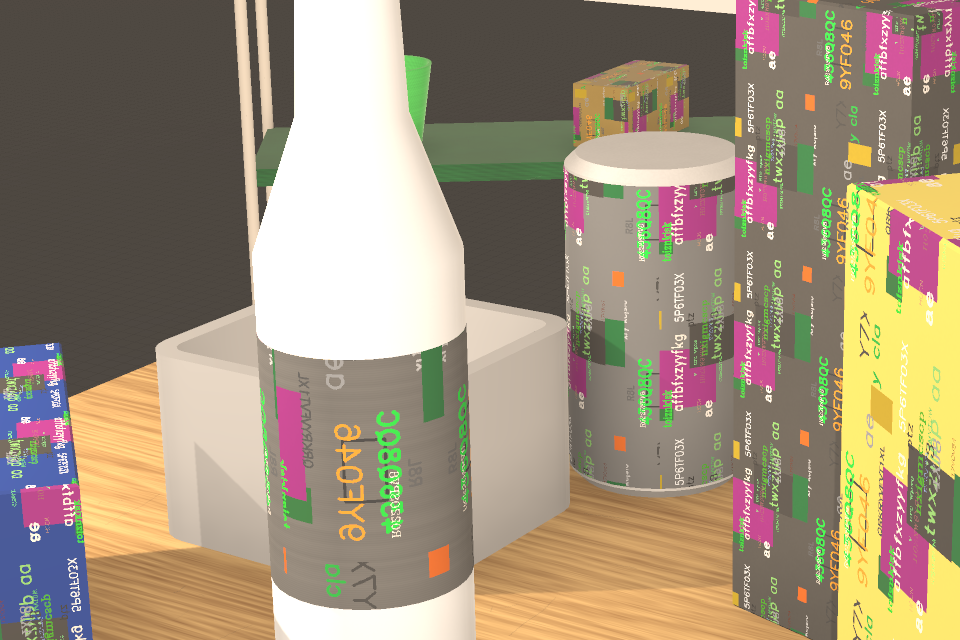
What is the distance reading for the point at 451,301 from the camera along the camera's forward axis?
64.6cm

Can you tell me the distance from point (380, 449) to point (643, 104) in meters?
1.74

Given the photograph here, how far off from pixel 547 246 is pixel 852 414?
126.53 inches

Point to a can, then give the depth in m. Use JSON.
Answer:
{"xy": [651, 311], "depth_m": 0.810}

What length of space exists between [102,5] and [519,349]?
5361 mm

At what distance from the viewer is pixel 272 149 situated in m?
2.40

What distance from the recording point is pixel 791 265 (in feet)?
2.27

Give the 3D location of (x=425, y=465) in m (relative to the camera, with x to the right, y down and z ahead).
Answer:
(-0.015, 0.041, 0.650)

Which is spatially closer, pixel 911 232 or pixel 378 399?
pixel 911 232

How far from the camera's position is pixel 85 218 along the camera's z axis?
396.8 centimetres

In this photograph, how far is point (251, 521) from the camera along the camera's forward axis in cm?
78.7

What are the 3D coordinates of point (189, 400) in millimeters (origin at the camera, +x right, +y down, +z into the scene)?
(-99, 27, 789)

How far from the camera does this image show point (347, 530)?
650 millimetres

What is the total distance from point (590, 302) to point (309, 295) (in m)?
0.21

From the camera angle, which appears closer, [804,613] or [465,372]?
[465,372]

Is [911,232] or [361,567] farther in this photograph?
[361,567]

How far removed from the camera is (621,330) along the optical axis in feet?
2.68

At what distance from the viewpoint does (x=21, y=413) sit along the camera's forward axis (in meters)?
0.71
